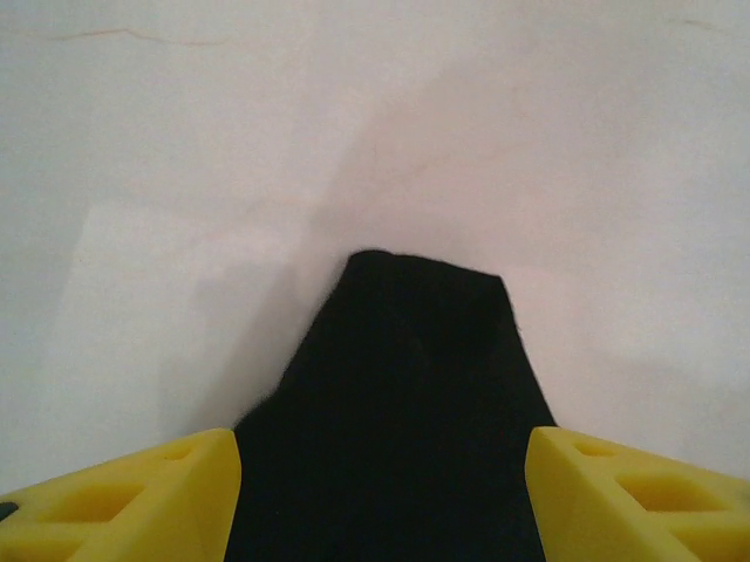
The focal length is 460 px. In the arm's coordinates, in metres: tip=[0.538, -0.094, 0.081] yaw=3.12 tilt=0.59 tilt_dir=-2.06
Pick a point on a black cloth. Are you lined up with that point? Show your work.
Black cloth: at (383, 451)
Where the gripper would land: (333, 402)
Error right in the picture ≈ 0.016 m
Error up in the picture ≈ -0.017 m
Picture right, in the arm's axes = (cos(yaw), sin(yaw)) = (cos(3.12), sin(3.12)) = (-1.000, 0.022)
Picture up, in the arm's axes = (-sin(yaw), cos(yaw)) = (-0.022, -1.000)
Move = error right × picture right + error up × picture up = 0.016 × (-1.000, 0.022) + (-0.017) × (-0.022, -1.000) = (-0.016, 0.017) m
New position = tip + move = (0.538, -0.094) + (-0.016, 0.017) = (0.522, -0.077) m
Length of the move = √((-0.016)² + 0.017²) = 0.023 m
Lined up (within 0.02 m)? 0.023 ≥ 0.02, so no
